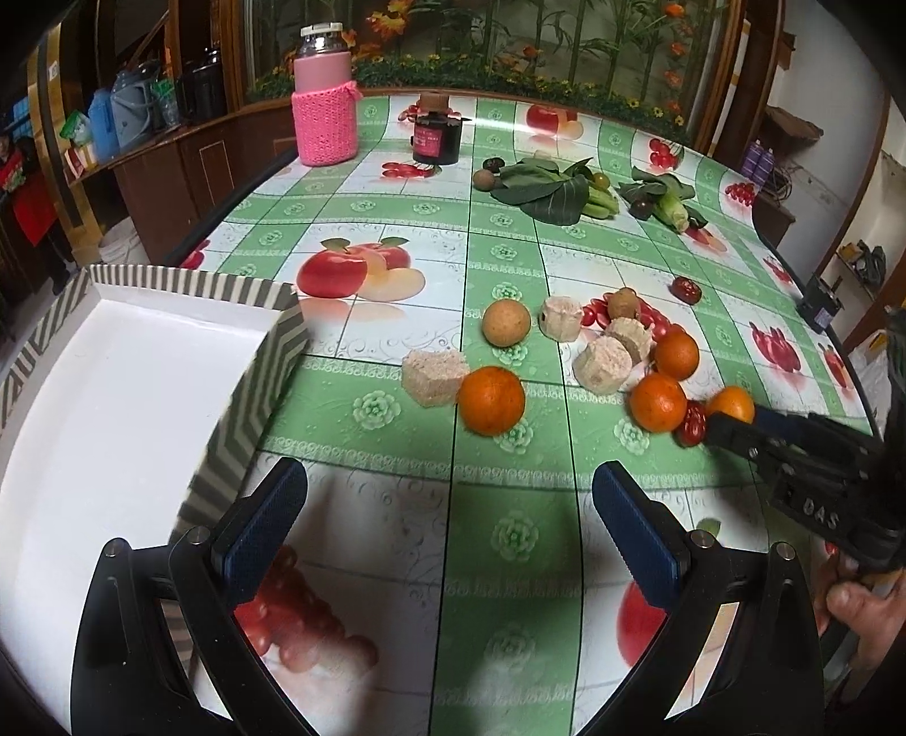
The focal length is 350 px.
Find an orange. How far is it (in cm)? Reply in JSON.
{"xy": [492, 397], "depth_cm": 14.7}
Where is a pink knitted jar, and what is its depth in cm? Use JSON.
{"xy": [325, 116], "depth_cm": 30.1}
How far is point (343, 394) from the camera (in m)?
0.171
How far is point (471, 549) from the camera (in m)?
0.129
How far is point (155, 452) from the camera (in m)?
0.126
